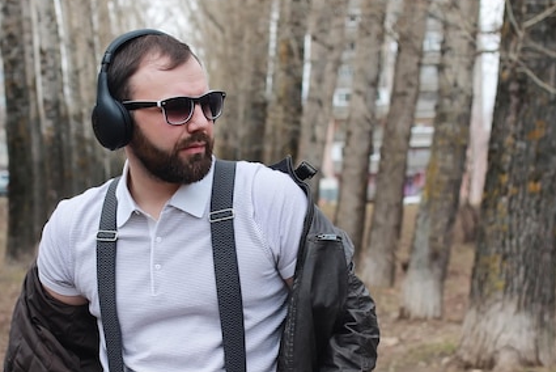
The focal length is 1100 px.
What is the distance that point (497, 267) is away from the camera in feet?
29.2

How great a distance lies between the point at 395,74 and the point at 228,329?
46.4 ft

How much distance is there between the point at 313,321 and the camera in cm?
276

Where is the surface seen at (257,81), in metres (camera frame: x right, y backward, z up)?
(-0.44, -23.10, 2.18)

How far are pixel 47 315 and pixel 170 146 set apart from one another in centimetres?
61

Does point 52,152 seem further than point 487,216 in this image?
Yes

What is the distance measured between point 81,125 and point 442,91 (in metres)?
12.7

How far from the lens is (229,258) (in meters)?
2.79

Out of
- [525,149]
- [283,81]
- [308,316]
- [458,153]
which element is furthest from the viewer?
[283,81]

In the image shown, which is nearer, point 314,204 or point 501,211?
point 314,204

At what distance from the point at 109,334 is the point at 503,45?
675 cm

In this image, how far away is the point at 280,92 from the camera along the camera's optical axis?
68.2ft

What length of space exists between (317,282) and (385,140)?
14.3m

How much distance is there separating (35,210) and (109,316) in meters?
18.5

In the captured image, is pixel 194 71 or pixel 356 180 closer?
pixel 194 71

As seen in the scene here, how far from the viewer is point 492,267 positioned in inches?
352

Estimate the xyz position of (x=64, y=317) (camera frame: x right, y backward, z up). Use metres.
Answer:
(-0.59, -3.01, -0.36)

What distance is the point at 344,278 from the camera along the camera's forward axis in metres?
2.79

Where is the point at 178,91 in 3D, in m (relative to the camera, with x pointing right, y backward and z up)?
(-0.26, -2.84, 0.25)

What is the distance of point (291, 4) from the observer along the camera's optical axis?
20.8 m

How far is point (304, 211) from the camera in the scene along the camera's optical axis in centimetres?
286

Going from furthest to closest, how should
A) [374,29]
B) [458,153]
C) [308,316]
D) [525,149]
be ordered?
1. [374,29]
2. [458,153]
3. [525,149]
4. [308,316]

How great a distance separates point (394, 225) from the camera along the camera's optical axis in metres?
17.4
